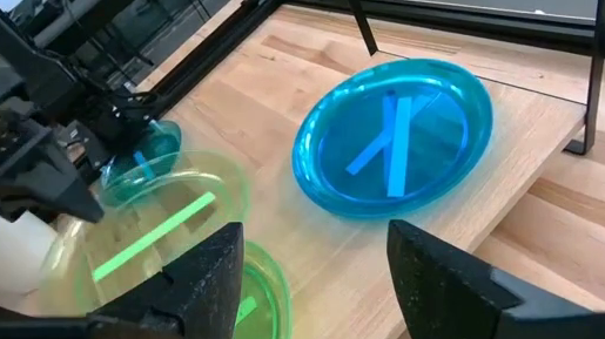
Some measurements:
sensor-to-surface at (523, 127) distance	0.270 m
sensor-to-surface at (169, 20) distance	3.490 m
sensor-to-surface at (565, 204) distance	0.271 m
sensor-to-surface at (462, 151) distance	0.275 m
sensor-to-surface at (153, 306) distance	0.059 m
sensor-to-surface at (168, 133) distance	0.579 m
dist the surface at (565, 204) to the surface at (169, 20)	3.787 m
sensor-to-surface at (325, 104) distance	0.357 m
